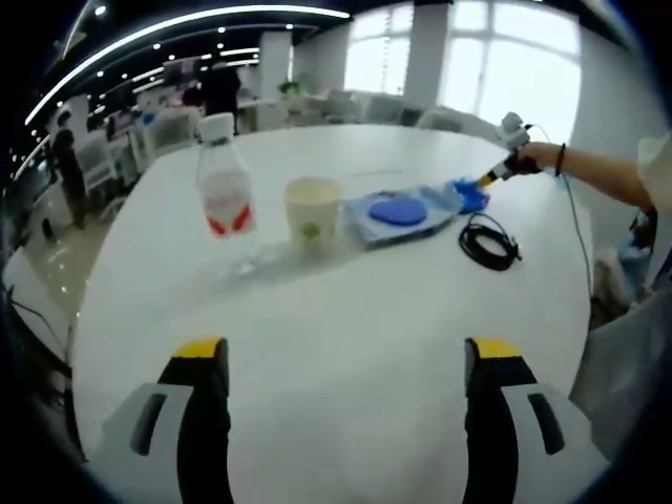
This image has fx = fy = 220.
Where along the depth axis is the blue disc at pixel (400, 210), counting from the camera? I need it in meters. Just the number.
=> 0.356
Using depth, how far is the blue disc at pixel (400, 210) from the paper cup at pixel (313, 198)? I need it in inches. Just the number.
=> 6.9
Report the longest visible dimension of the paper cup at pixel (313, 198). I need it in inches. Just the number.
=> 3.4
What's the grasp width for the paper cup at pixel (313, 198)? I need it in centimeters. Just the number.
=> 5.7
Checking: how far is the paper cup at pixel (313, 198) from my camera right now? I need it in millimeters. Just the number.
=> 236
